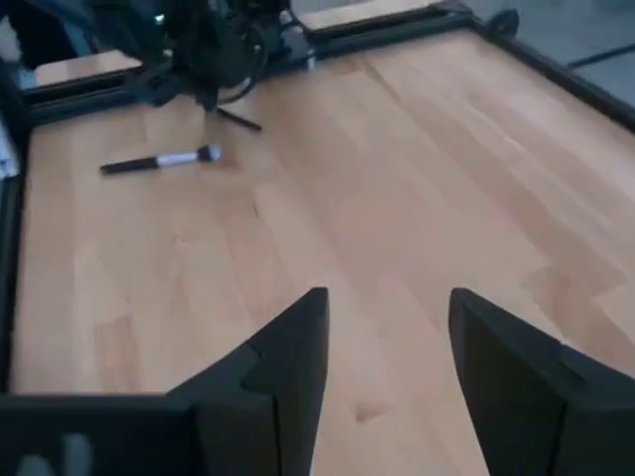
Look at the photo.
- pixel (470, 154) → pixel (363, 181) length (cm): 14.2
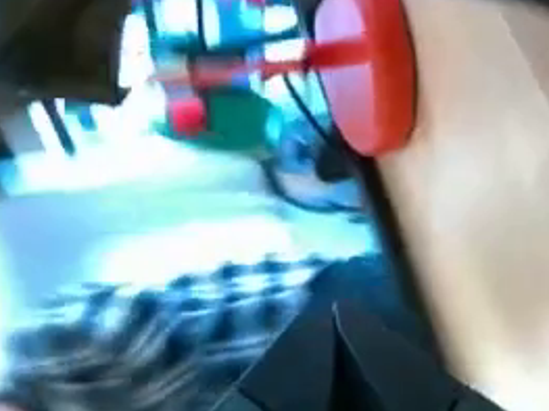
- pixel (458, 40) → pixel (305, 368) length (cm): 34.9
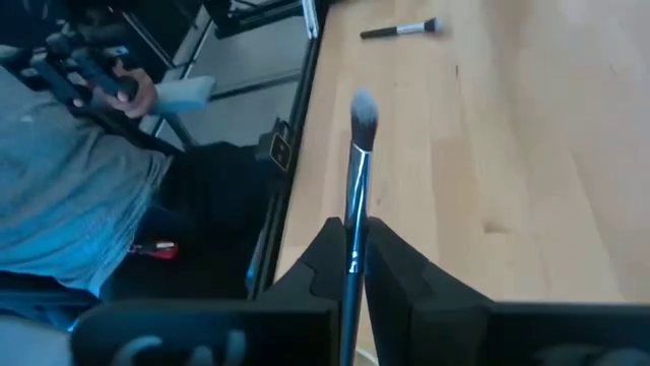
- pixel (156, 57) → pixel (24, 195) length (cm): 243.5
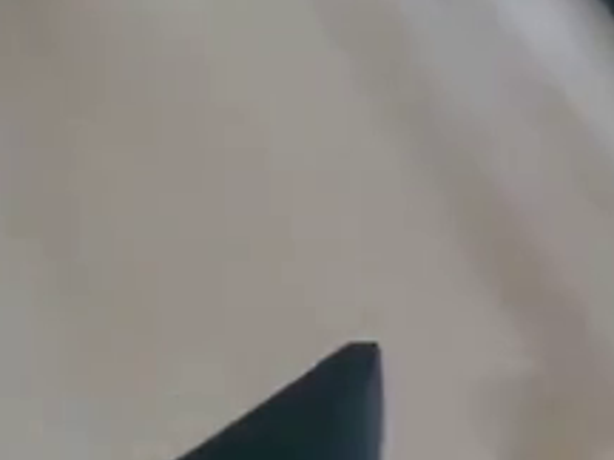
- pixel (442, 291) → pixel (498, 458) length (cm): 8.5
